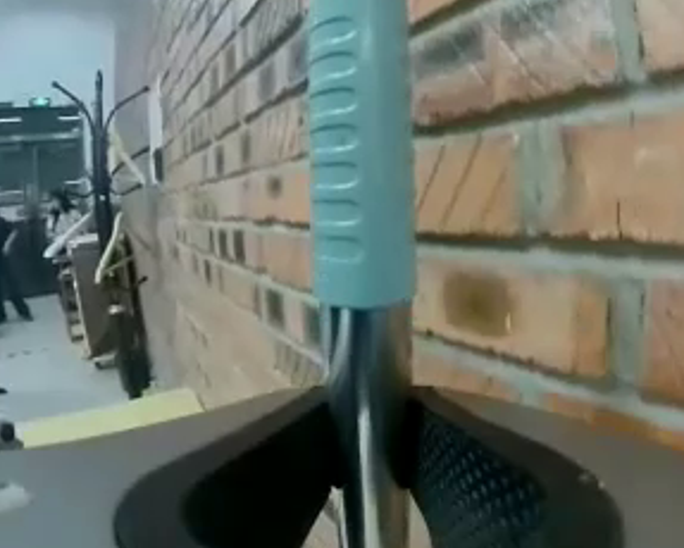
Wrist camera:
What's the depth of the pole at column 363, row 472 in this frame (m)?
~0.106m
Please determine how far apart the teal grip at column 358, row 110 and the pole at column 363, row 472 are. Measure in m.
~0.104m
Depth of the teal grip at column 358, row 110 from the viewer (m)?
~0.079m
